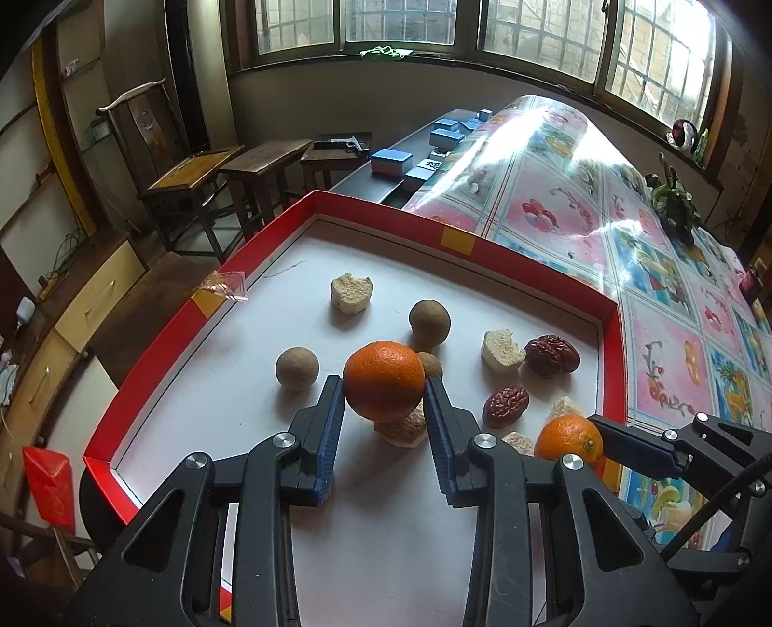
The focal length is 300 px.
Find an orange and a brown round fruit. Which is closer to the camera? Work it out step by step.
Orange: pixel (384, 373), depth ≈ 10.9 cm
Brown round fruit: pixel (430, 319), depth ≈ 16.1 cm
Compare the depths: 10.9 < 16.1
Answer: orange
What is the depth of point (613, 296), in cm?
21.8
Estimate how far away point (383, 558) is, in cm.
10.3
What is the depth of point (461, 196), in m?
0.263
